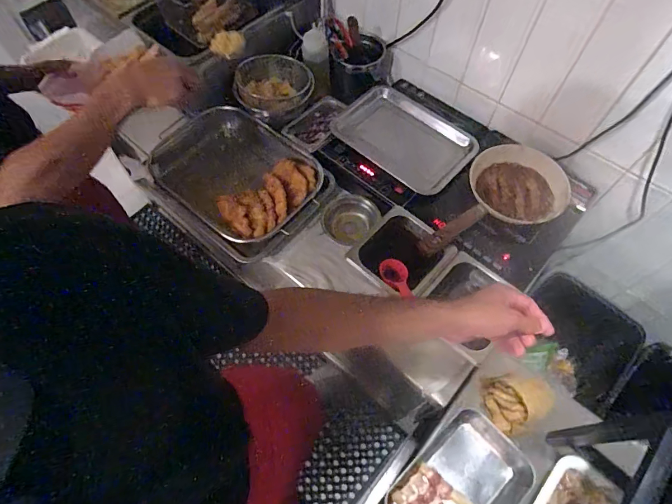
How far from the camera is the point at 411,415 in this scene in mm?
732

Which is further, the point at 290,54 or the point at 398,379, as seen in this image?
the point at 290,54

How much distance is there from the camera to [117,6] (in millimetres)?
1196

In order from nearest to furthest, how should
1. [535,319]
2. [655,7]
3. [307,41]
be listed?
[535,319] → [655,7] → [307,41]

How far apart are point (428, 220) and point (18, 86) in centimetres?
96.3

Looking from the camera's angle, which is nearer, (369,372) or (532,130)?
(369,372)

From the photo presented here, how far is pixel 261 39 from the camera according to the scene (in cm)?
104.0

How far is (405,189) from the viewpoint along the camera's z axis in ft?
2.93

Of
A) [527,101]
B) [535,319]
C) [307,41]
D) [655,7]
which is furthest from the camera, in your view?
[307,41]

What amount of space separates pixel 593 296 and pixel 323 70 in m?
0.98

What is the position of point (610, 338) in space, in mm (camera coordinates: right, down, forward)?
(768, 243, 1111)

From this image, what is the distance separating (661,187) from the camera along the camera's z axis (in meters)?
0.82

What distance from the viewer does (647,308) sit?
1.05 meters

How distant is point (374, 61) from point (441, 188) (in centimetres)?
39.2

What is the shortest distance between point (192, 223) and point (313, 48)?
0.55m

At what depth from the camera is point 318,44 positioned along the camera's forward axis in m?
1.01

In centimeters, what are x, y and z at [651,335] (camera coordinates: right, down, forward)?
(85.4, 22.7, 107.8)

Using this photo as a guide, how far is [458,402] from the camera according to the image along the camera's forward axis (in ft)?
2.41

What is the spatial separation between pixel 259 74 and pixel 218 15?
165mm

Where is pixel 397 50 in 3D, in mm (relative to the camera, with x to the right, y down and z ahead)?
(154, -504, 993)

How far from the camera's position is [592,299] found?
3.739ft

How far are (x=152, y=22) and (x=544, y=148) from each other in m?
1.04
